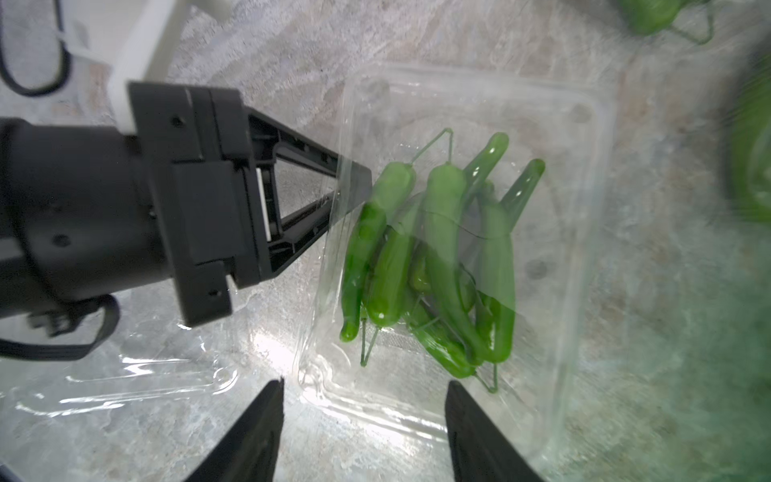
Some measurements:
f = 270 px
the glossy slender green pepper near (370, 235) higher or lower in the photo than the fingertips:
higher
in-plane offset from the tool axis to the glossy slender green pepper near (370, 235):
0 cm left and 2 cm up
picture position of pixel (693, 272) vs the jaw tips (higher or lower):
higher
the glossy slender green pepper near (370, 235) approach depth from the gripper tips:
8 cm
